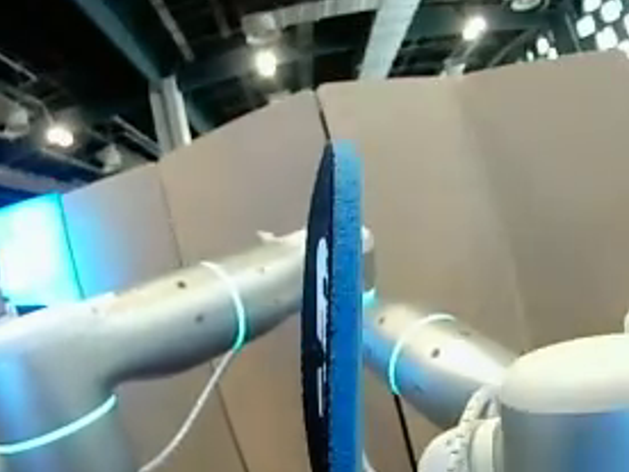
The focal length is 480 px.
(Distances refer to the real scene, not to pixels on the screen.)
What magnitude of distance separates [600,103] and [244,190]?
153.3 cm

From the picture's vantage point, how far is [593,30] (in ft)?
15.428

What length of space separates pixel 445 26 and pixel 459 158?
444.0cm

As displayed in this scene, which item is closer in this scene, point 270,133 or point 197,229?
point 270,133

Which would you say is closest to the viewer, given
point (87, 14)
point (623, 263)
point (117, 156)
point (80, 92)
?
point (623, 263)

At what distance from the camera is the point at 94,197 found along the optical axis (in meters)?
2.000

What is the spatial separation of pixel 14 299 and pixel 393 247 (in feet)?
4.862

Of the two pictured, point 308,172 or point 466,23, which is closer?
point 308,172

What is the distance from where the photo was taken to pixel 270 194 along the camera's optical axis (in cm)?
183.3

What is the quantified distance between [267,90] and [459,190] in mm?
5036

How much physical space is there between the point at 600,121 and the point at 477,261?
83.1 cm

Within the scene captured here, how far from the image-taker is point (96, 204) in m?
1.998

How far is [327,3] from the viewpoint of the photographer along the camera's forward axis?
481.5 cm

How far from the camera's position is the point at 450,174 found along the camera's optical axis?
1830mm

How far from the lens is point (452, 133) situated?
184.9 cm

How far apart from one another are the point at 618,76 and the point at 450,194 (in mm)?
970

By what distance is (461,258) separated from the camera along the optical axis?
181.5 cm

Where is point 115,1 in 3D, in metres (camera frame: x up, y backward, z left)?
(2.350, -4.007, 1.941)

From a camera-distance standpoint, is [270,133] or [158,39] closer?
[270,133]

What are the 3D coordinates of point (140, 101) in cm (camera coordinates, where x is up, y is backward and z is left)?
(168.4, -542.8, 210.8)

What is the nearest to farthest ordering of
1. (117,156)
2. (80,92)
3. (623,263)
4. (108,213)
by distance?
(623,263) < (108,213) < (80,92) < (117,156)

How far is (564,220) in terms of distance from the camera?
71.16 inches

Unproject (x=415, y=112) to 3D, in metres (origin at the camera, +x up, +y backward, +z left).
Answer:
(0.491, -1.816, -0.386)
